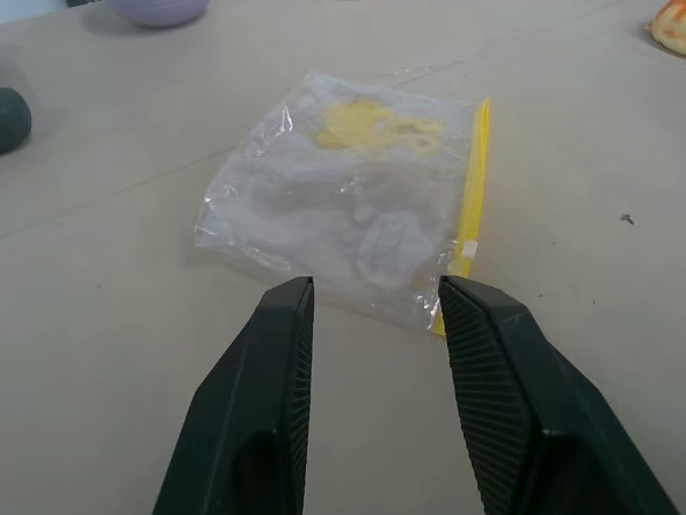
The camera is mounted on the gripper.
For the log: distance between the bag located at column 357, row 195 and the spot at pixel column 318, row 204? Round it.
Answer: 1 inch
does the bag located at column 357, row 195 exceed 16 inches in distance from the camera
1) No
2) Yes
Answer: 1
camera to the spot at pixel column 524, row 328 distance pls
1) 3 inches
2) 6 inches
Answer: 1
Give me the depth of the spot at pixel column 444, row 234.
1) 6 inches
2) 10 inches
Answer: 2
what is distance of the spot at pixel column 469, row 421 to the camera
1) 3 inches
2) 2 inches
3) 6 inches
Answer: 1
